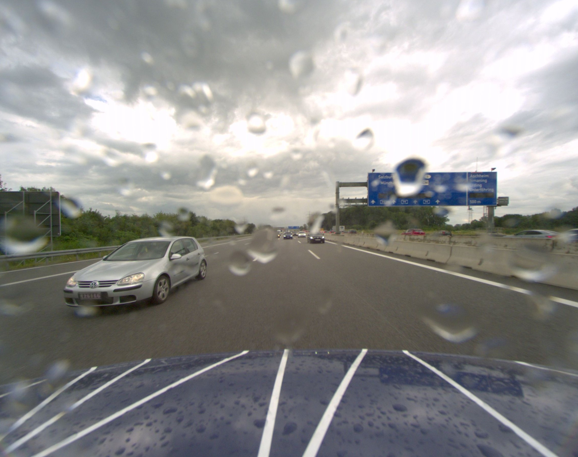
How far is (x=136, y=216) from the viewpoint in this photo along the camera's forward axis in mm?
46811

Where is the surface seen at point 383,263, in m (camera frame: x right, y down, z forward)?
(4.38, 1.66, 10.75)

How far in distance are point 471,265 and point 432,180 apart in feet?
120

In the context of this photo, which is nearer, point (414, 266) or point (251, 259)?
point (414, 266)

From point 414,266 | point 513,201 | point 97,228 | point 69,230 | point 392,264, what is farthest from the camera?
point 513,201

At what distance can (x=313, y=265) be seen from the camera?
10895 millimetres

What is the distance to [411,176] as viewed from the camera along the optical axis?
3902cm

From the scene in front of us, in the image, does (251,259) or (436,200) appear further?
(436,200)

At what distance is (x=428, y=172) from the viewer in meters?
40.8

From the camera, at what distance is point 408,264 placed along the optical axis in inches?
400

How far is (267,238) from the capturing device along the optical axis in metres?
38.7

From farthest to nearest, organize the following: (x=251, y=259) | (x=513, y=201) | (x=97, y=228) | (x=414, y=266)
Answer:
(x=513, y=201) > (x=97, y=228) > (x=251, y=259) > (x=414, y=266)

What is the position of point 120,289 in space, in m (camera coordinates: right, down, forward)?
(-3.34, 1.21, 4.51)

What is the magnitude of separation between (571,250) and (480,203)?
3698 cm

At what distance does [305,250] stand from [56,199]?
1783 centimetres

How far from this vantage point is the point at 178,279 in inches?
233

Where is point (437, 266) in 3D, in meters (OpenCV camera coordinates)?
(6.26, 1.63, 9.76)

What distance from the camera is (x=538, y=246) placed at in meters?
10.2

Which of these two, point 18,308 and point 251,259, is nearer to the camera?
point 18,308

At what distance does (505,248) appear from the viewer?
11.7m

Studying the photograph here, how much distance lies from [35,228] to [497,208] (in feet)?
187

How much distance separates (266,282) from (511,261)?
735 centimetres

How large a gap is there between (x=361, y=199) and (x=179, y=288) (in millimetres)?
38336
